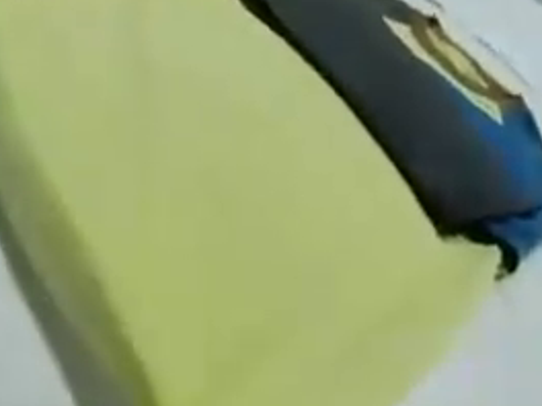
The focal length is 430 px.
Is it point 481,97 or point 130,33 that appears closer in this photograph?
point 130,33

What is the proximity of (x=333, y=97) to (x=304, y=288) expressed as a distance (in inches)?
5.46

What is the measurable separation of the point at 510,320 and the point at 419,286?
0.227 ft

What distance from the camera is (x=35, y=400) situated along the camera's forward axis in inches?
4.84

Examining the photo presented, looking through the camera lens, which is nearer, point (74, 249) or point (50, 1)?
point (74, 249)

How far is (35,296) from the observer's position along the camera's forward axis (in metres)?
0.146

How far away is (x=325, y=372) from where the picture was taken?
0.155 meters

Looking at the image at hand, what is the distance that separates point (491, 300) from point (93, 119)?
0.229m

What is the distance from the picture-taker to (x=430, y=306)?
0.624 feet

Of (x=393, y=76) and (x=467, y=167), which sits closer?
(x=467, y=167)

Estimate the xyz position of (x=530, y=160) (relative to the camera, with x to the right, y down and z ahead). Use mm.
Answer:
(211, -36, 304)

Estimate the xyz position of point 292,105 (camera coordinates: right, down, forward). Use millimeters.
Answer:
(14, -56, 250)

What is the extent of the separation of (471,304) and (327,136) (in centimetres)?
11.8

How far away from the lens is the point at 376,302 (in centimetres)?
18.3

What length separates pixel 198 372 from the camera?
0.139 metres

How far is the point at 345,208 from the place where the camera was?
213 millimetres

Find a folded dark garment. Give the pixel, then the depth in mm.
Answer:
[409, 109], 278 mm

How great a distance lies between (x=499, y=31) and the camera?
0.509 meters
